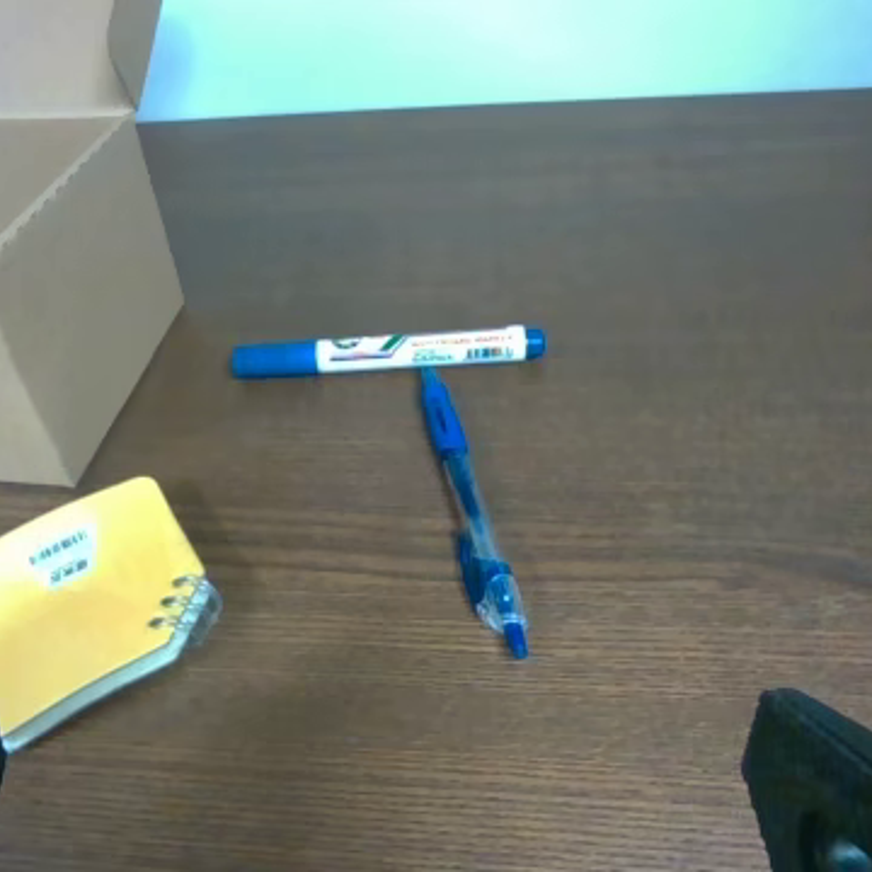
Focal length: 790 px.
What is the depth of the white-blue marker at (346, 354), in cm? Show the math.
Physical size: about 14.0 cm
Endpoints: (232, 362), (544, 342)
Size in the image = sqrt((544 - 232)^2 + (362 - 342)^2) = 313 px
Depth = focal length * physical size / size in the image = 790 * 14.0 / 313 = 35.3 cm
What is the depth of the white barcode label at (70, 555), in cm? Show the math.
Physical size: about 2.2 cm
Endpoints: (35, 571), (95, 544)
Size in the image = sqrt((95 - 35)^2 + (571 - 544)^2) = 66 px
Depth = focal length * physical size / size in the image = 790 * 2.2 / 66 = 26.3 cm
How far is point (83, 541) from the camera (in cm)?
28.0
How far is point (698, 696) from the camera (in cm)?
23.8
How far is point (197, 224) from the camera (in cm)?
47.3
